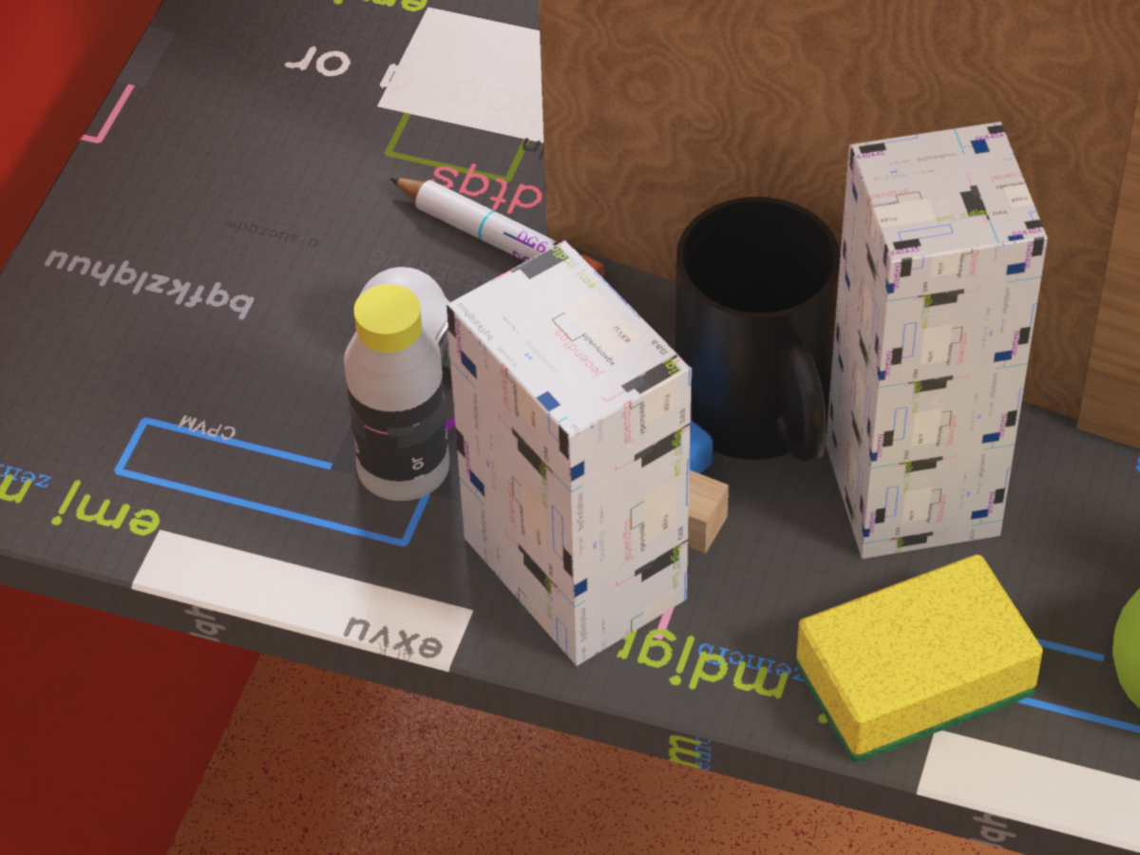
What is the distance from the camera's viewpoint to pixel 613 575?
1.303m

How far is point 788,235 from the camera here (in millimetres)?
1388

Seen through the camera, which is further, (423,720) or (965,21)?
(423,720)

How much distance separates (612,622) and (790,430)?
0.436ft

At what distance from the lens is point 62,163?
1.659m

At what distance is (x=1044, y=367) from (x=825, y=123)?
6.51 inches

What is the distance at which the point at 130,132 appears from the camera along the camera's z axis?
5.111 ft

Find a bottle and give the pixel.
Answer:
[396,396]

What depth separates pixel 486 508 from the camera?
133.7 cm

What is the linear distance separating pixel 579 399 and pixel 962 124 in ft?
0.757

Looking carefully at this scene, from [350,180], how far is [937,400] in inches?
15.21

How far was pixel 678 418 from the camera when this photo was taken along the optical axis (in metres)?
1.250

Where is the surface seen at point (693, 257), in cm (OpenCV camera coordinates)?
(5.8, -8.0, 138.4)

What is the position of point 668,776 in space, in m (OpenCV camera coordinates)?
(0.073, 0.258, 2.167)

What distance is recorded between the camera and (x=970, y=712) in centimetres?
131.1

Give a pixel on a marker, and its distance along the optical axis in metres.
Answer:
[481, 220], 1.493 metres

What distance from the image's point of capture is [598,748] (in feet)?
7.165

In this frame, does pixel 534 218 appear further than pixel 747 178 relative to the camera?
Yes

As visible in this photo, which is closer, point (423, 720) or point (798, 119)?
point (798, 119)
